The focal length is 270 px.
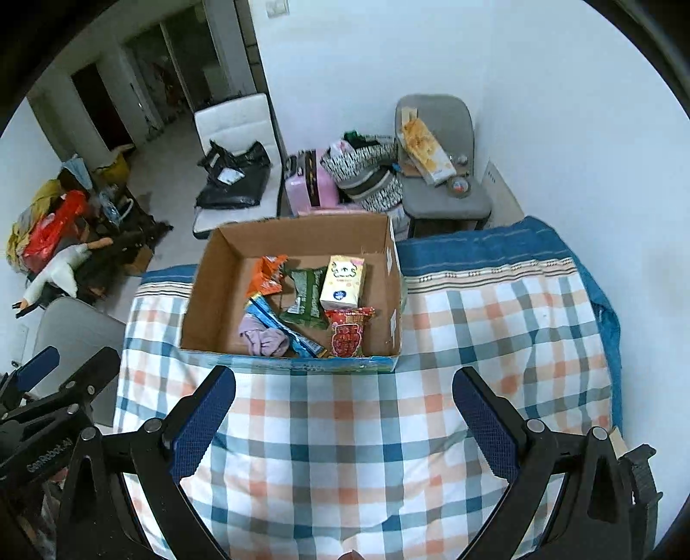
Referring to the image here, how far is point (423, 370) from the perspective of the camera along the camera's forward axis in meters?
0.412

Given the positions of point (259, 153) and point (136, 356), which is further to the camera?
point (259, 153)

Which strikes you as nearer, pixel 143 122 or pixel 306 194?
pixel 306 194

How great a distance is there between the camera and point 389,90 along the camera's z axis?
0.915 metres

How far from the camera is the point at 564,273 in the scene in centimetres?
43.6

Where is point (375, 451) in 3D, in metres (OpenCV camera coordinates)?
(0.051, 0.244, 0.357)

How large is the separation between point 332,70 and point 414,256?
0.952 metres

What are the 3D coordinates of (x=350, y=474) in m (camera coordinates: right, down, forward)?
(0.013, 0.279, 0.341)

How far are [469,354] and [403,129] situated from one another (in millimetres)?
1019

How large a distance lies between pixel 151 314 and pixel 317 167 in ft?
2.967

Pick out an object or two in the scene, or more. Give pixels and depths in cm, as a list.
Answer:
- purple cloth (262, 338): 41.0 cm
- red packet (347, 334): 42.1 cm
- green packet (305, 297): 44.7 cm
- orange packet (269, 275): 49.5 cm
- blue packet (284, 331): 43.6 cm
- pale tissue pack (342, 281): 44.8 cm

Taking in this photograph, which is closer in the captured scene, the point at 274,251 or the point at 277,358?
the point at 277,358

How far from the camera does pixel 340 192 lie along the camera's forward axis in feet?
3.747

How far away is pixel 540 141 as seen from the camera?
0.582 metres

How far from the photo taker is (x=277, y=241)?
0.509 m

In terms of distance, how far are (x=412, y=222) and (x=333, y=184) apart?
379 mm

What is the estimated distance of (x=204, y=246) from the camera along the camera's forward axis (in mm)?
1631

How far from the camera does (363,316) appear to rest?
43.2cm
